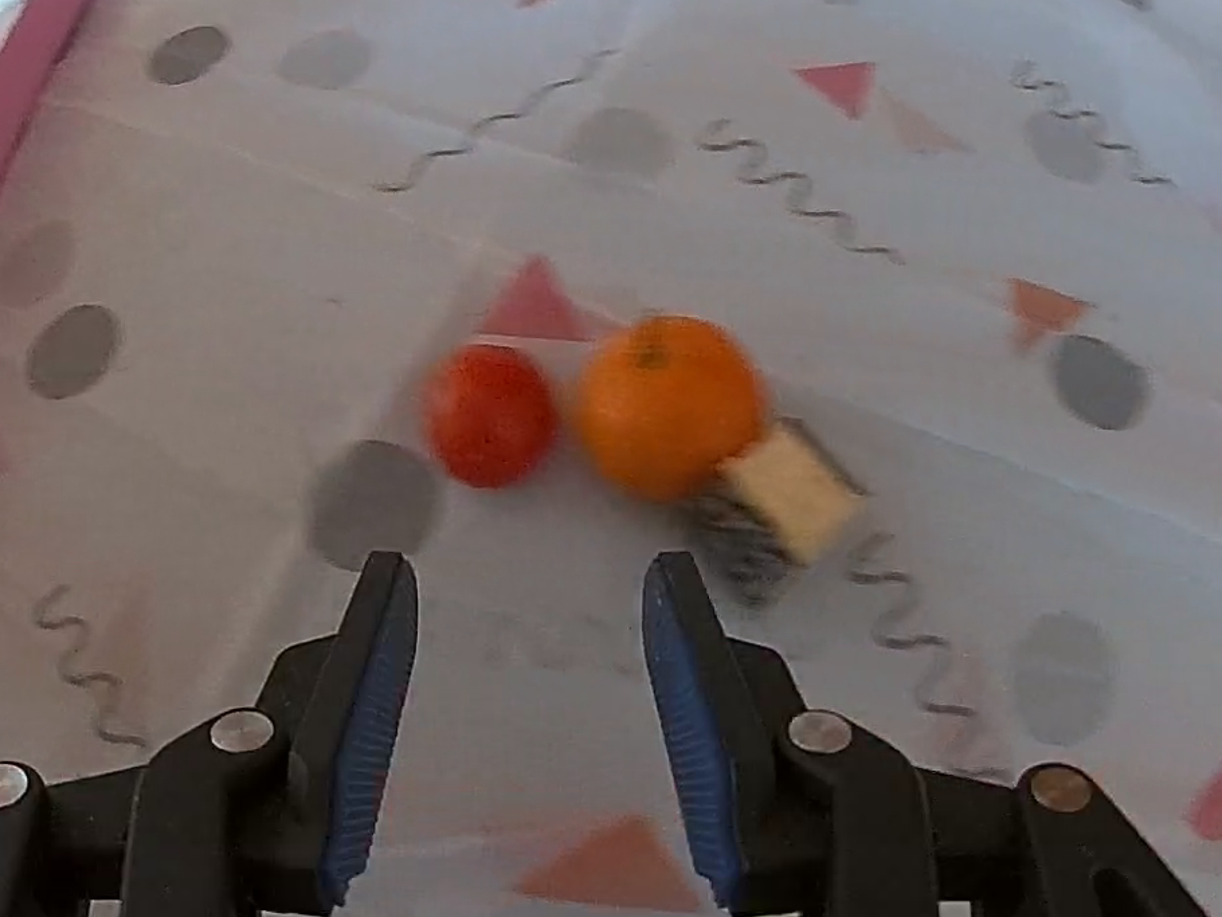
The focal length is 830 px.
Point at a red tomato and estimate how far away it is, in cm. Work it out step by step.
Position in the image: (492, 415)
Edge pixels: (491, 345), (491, 489)
Size in pixels = 489 - 345 = 144 px
Real size ≈ 3.1 cm
Depth = focal length × real size / size in pixels = 830 × 3.1 / 144 = 17.9 cm
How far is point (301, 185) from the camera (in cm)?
23.1
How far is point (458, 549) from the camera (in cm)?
17.7
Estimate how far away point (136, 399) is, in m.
0.201
